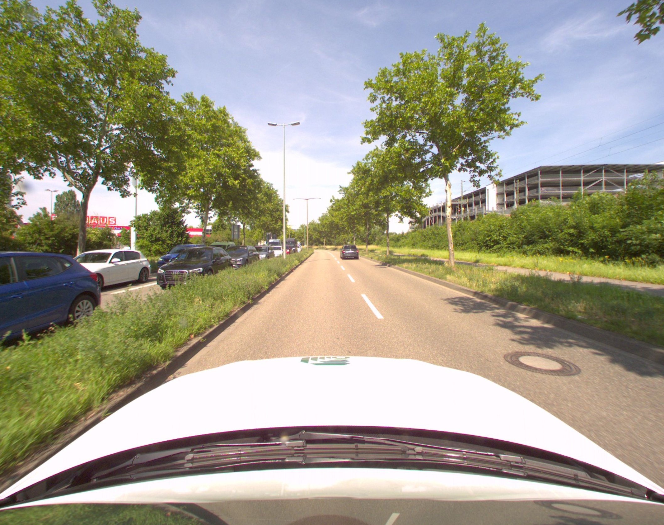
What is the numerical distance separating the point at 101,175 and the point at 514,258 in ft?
86.5

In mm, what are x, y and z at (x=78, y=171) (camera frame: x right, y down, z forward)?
(-13852, -4875, 15645)

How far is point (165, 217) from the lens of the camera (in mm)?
34908

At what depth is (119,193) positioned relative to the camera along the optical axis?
18.1 meters

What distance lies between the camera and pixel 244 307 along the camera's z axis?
6.98 metres

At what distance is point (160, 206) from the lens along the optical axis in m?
27.8

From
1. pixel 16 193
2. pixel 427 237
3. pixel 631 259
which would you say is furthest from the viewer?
pixel 427 237

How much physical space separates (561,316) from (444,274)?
6.20 metres

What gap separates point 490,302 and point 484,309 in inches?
36.8

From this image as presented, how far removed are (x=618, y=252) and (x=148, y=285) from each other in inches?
942

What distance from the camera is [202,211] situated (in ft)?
88.2

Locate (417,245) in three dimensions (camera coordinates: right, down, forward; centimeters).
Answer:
(1548, -322, 5594)

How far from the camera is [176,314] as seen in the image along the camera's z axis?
4882mm

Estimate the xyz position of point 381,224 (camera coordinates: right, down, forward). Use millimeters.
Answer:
(7239, -5603, 45135)

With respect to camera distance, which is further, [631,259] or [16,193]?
[631,259]

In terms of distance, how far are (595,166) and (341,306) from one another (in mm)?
103047

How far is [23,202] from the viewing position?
49.4 ft

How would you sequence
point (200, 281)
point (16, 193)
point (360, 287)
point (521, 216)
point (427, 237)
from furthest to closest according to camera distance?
point (427, 237) → point (521, 216) → point (16, 193) → point (360, 287) → point (200, 281)

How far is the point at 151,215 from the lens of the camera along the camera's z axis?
118ft

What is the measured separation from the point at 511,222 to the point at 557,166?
67484mm

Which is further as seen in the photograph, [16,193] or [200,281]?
[16,193]

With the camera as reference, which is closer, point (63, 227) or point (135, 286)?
point (135, 286)

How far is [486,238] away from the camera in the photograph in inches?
1246
